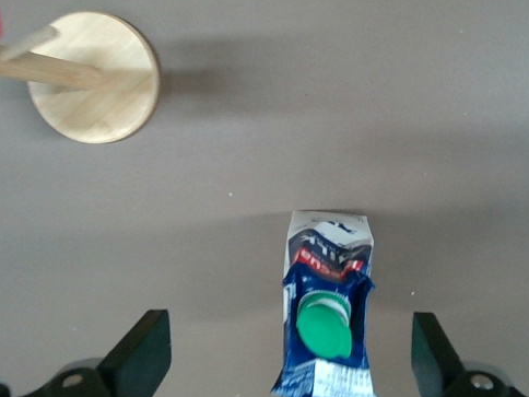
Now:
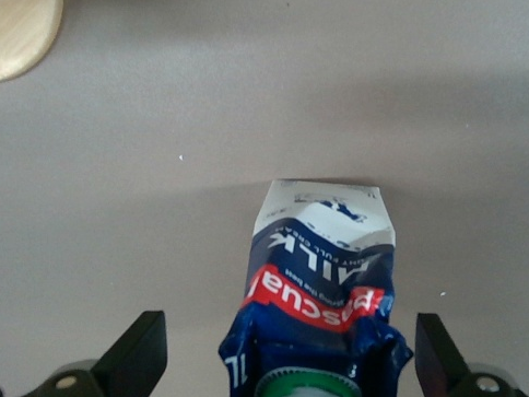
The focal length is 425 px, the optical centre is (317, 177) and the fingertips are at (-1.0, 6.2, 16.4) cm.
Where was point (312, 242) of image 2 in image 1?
[323, 241]
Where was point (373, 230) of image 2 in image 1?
[360, 238]
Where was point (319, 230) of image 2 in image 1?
[327, 236]
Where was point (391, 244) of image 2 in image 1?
[370, 245]
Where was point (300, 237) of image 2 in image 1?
[317, 238]
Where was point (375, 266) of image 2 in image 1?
[360, 254]
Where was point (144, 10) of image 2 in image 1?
[211, 97]
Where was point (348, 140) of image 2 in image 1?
[346, 183]
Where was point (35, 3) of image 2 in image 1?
[142, 93]
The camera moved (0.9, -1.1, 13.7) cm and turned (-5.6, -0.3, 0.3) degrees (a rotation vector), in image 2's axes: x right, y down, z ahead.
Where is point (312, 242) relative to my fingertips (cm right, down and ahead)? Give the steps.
Match in image 1: (323, 241)
Lens distortion: small
Without the rotation = (323, 241) rotated by (5.6, 0.3, -0.3) degrees = (325, 199)
Parallax in y = 199 − 242 = -43 px
Pixels from centre = 199 − 177 = 22 px
Depth = (focal length × move down − pixels from centre × move ahead) ÷ parallax = (425 × (-1.1) − 22 × 13.7) ÷ (-43) = (-467.5 − 301.4) ÷ (-43) = -768.9 ÷ (-43) = 17.9 cm
Right of the camera = (x − centre x) × depth ÷ focal length = (312 − 317) × 17.9 ÷ 425 = -0.2 cm
Down from the camera = (y − centre y) × depth ÷ focal length = (242 − 177) × 17.9 ÷ 425 = 2.7 cm
From the fingertips = (right, down, depth) − fingertips = (-0.2, 2.7, 17.9) − (-1.0, 6.2, 16.4) = (0.8, -3.5, 1.5) cm
Would closing now pinch that exact spot? no
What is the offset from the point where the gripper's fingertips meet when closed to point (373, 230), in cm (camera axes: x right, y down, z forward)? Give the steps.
Match in image 1: (360, 238)
Lens distortion: small
Without the rotation = (360, 238) rotated by (5.6, 0.3, -0.3) degrees = (362, 196)
Parallax in y = 196 − 230 = -34 px
Pixels from centre = 196 − 177 = 19 px
Depth = (focal length × move down − pixels from centre × move ahead) ÷ parallax = (425 × (-1.1) − 19 × 13.7) ÷ (-34) = (-467.5 − 260.3) ÷ (-34) = -727.8 ÷ (-34) = 21.4 cm
Right of the camera = (x − centre x) × depth ÷ focal length = (373 − 317) × 21.4 ÷ 425 = 2.8 cm
Down from the camera = (y − centre y) × depth ÷ focal length = (230 − 177) × 21.4 ÷ 425 = 2.7 cm
From the fingertips = (right, down, depth) − fingertips = (2.8, 2.7, 21.4) − (-1.0, 6.2, 16.4) = (3.8, -3.5, 5.0) cm
Would closing now pinch that exact spot? no
